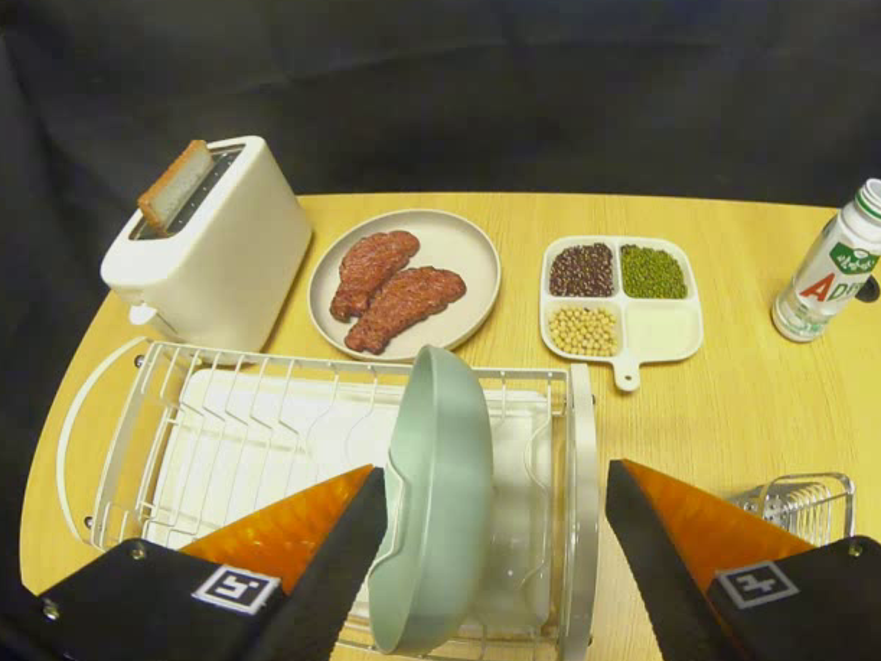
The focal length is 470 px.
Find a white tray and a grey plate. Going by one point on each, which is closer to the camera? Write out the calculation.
White tray: pixel (627, 311), depth ≈ 43.7 cm
Grey plate: pixel (453, 247), depth ≈ 51.2 cm
Comparison: 43.7 < 51.2
Closer: white tray
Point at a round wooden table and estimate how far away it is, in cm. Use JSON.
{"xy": [837, 426], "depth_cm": 34.0}
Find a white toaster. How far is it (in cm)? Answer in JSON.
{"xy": [217, 254], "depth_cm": 35.8}
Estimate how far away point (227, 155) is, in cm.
42.0
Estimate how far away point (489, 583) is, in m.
0.279
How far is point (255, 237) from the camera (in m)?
0.425
